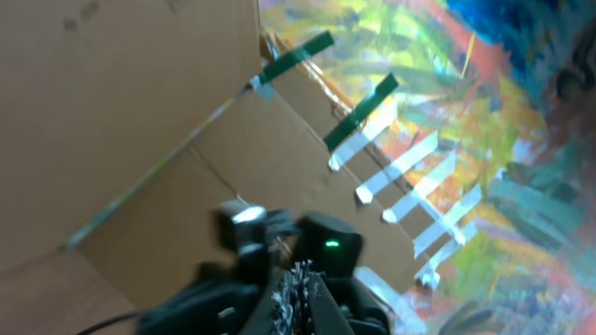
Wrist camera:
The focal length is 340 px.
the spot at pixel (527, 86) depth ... 113.2 centimeters.
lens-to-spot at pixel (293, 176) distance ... 103.6 centimeters.
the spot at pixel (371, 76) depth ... 106.5 centimeters.
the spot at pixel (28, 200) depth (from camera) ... 53.8 centimeters.
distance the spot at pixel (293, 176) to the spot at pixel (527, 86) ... 86.3 centimeters.
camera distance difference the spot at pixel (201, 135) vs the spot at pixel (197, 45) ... 49.0 centimeters.
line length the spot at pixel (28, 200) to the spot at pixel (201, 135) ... 51.1 centimeters.
